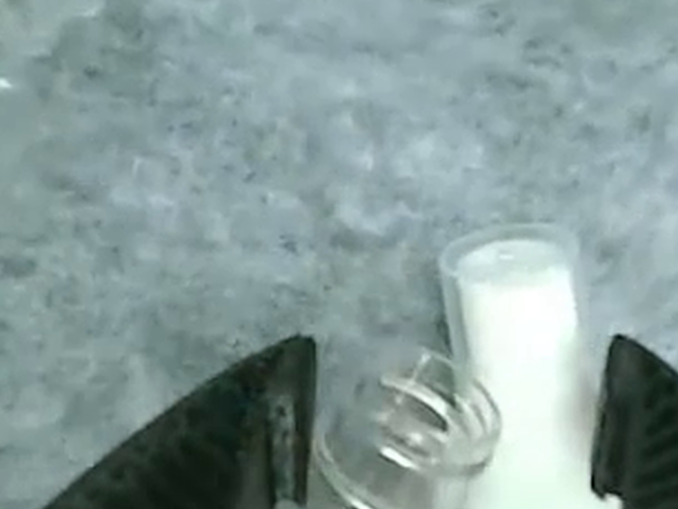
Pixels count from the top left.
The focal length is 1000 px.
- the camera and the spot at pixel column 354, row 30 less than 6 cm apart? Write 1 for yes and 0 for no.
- 0
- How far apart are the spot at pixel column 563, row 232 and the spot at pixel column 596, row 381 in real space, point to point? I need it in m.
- 0.020 m
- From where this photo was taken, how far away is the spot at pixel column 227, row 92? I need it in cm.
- 12.5 cm
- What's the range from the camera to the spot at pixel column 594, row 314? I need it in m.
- 0.133 m
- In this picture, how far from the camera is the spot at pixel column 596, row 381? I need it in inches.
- 5.2 in
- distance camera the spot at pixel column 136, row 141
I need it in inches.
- 5.1 in
